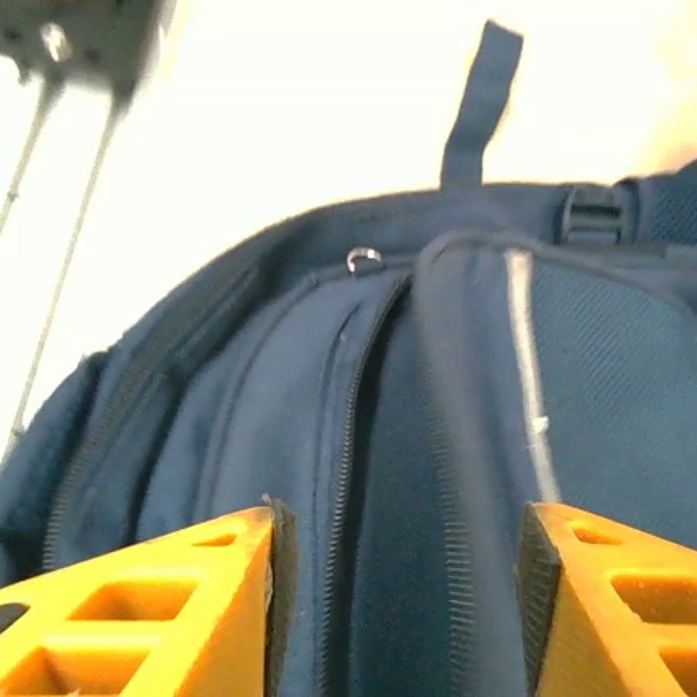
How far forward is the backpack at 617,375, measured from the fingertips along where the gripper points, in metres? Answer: 0.100 m from the fingertips.
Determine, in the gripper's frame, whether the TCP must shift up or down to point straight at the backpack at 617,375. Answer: It's down.
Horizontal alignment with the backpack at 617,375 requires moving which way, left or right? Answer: Right, as far as I can tell.
